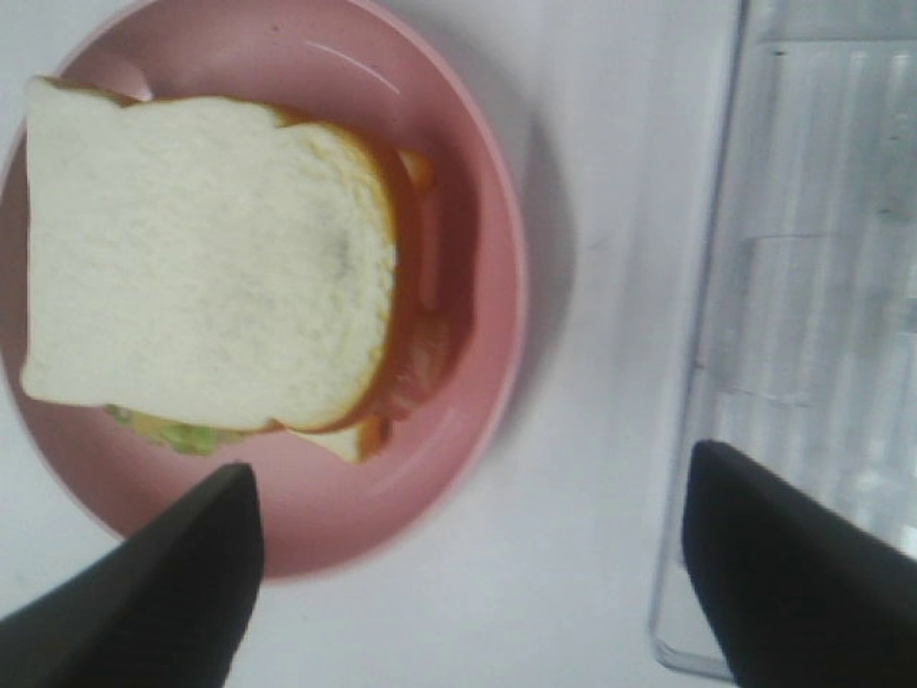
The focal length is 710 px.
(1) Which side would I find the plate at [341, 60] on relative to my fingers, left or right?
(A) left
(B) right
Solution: A
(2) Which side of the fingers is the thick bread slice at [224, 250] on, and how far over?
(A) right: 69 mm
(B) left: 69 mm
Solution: B
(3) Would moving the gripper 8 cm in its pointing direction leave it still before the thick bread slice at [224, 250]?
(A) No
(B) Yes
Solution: B
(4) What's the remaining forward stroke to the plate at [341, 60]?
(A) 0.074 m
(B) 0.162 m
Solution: B
